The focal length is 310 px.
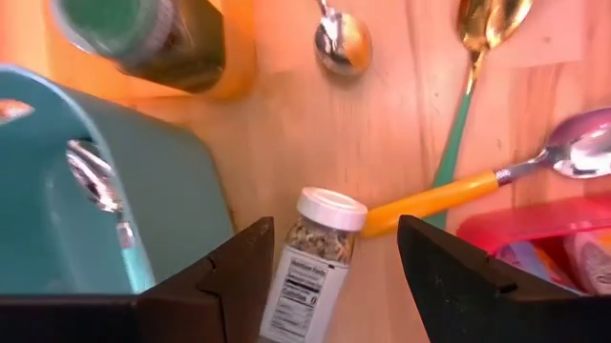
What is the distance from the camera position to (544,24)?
18.9 cm

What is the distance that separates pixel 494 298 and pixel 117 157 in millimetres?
132

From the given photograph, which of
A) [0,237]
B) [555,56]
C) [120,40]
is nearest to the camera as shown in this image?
[120,40]

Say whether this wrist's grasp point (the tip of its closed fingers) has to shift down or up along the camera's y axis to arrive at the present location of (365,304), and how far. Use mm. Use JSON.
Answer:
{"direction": "down", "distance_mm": 78}

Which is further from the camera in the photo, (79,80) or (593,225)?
(79,80)

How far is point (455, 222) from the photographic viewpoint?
210 millimetres

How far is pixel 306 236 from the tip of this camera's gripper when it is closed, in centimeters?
7.8

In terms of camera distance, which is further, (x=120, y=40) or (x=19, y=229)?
(x=19, y=229)

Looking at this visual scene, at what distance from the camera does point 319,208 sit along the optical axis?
18.4 cm

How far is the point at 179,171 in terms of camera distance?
0.171 meters

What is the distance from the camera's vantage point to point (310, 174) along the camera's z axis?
0.726 ft

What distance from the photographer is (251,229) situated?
0.307ft

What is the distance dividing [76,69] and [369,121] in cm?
22.6

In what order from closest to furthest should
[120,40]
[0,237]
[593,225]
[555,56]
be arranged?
1. [120,40]
2. [593,225]
3. [555,56]
4. [0,237]

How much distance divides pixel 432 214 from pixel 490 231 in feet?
0.124

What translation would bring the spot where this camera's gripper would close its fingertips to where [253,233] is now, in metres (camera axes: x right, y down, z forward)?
(-0.026, -0.002, -0.020)

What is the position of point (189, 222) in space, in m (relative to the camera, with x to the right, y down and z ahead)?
(-0.063, 0.026, 0.163)

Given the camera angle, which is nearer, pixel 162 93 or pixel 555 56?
pixel 555 56

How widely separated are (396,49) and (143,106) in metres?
0.188

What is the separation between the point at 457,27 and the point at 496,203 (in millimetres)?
118

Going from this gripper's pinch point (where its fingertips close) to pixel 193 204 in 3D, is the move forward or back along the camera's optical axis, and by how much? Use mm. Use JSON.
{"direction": "forward", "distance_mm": 65}

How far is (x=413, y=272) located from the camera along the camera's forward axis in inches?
3.64

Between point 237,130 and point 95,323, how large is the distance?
197 millimetres

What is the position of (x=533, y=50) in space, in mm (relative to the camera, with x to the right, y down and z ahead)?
(141, -77, 192)

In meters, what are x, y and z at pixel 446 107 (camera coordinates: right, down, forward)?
(0.091, -0.044, 0.203)

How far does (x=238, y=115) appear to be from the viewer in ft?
0.732

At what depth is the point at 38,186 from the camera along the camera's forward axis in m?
0.243
